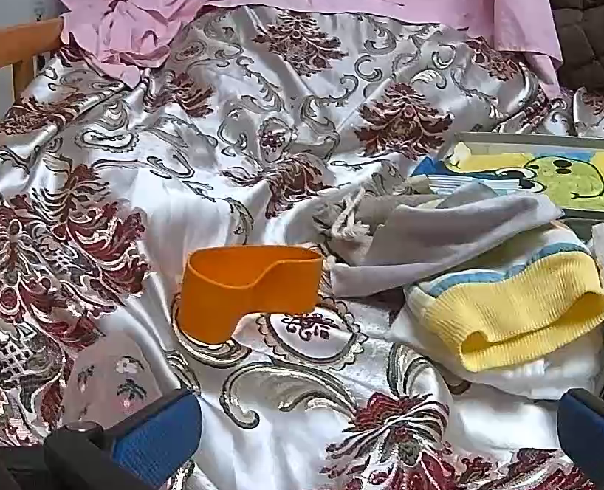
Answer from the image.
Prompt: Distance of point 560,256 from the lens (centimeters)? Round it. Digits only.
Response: 28

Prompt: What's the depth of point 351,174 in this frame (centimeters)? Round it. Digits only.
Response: 69

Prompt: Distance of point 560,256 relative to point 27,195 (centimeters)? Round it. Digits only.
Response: 38

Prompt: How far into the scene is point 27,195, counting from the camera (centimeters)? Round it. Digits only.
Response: 40

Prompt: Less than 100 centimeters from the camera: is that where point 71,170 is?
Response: yes

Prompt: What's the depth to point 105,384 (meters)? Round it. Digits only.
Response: 0.26

